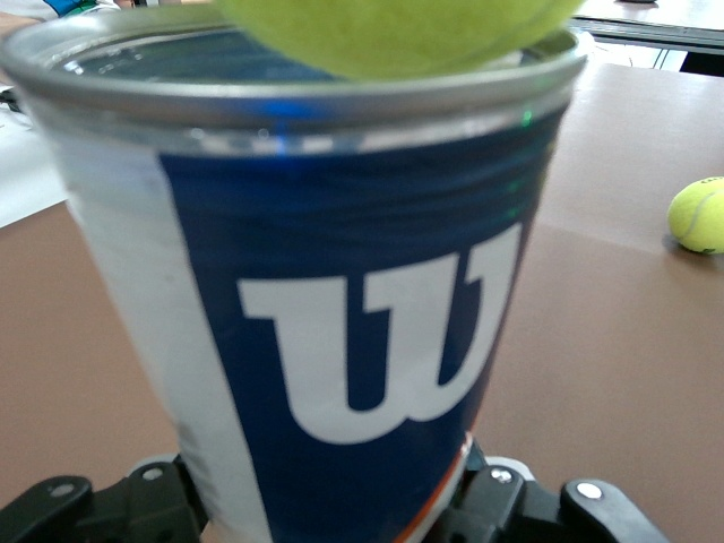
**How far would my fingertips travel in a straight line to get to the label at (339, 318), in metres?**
Something like 0.12 metres.

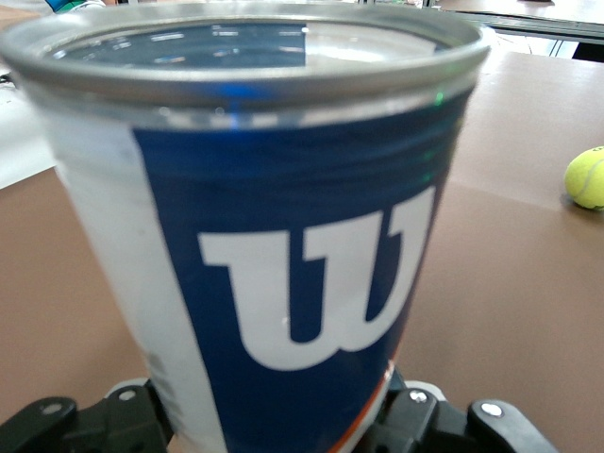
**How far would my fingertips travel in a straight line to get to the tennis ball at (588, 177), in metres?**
Something like 0.37 metres.

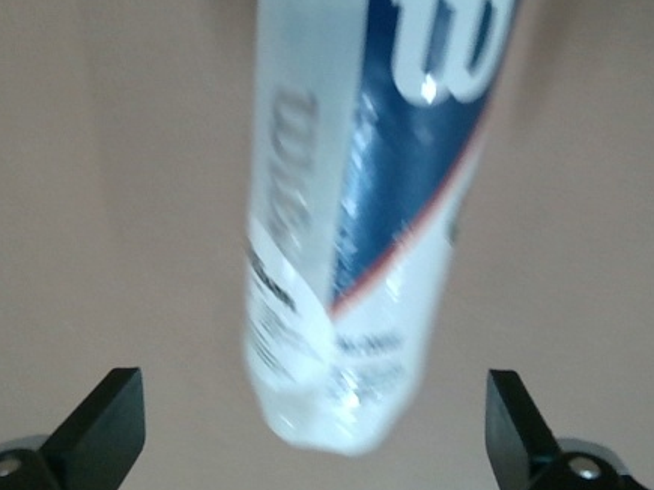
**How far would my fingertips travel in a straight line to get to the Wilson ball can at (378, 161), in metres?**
Something like 0.07 metres.

